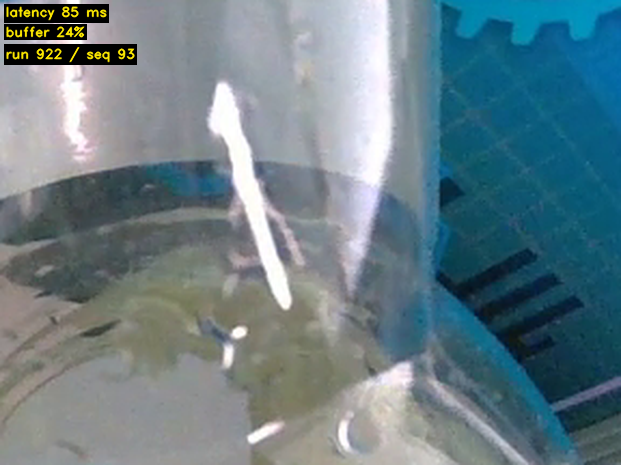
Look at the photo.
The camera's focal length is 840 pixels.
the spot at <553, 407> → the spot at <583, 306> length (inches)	6.7
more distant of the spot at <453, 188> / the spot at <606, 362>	spot at <606, 362>
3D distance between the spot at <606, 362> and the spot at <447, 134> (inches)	14.0
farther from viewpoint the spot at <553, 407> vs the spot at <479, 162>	spot at <553, 407>
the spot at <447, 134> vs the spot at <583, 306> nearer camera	spot at <447, 134>
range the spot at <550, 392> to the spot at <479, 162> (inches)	13.5
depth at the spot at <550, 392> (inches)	33.7
